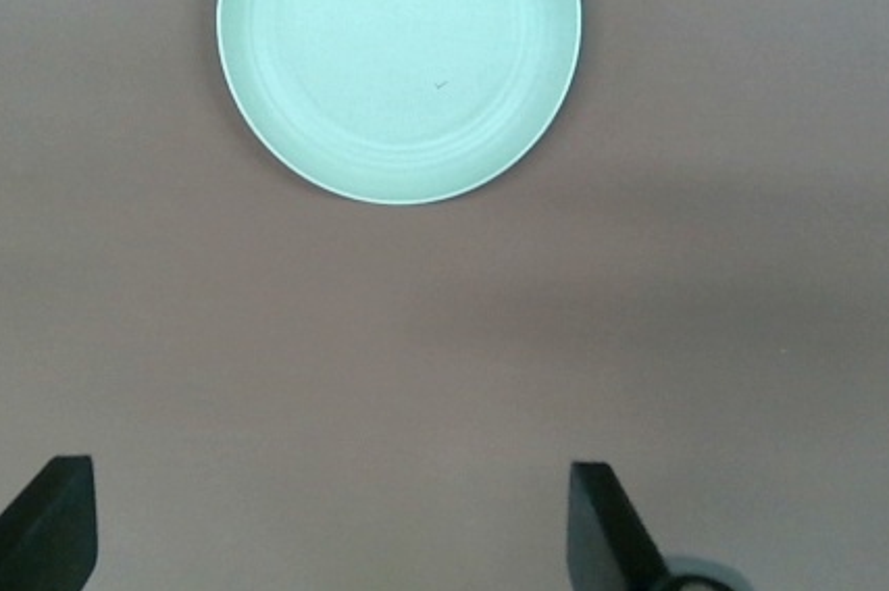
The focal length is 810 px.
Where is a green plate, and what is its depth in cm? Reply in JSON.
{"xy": [398, 17], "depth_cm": 51.4}
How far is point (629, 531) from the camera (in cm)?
12.1
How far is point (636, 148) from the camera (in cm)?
53.2
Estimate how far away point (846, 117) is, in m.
0.53
